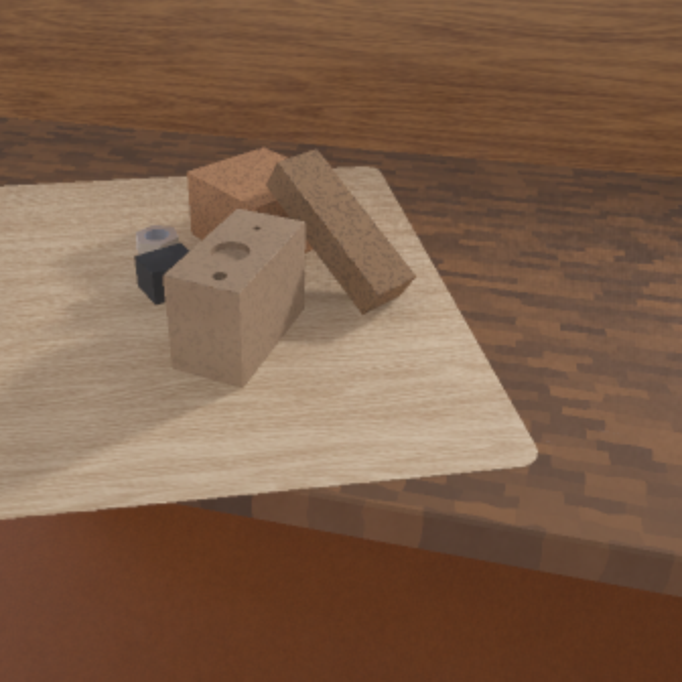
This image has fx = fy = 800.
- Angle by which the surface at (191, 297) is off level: 90°
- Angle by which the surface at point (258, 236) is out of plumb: 89°
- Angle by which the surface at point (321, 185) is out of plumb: 59°
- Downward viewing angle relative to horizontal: 36°
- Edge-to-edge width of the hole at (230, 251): 2.6 centimetres
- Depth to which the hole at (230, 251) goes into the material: 0.5 centimetres
